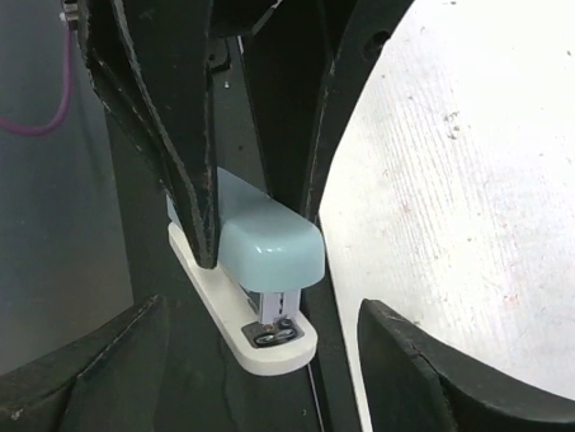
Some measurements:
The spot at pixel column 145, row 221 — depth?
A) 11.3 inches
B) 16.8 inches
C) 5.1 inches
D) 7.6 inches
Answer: B
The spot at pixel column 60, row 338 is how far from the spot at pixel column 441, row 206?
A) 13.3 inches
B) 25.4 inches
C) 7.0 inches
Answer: A
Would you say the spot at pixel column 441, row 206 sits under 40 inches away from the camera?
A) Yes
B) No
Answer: A
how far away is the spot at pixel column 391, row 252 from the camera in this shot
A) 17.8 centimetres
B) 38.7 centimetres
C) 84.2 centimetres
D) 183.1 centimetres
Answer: B
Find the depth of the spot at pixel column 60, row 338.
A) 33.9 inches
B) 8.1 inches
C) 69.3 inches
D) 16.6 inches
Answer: D
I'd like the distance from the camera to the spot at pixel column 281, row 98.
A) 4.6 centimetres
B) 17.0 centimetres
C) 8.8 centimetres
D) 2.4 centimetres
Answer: B
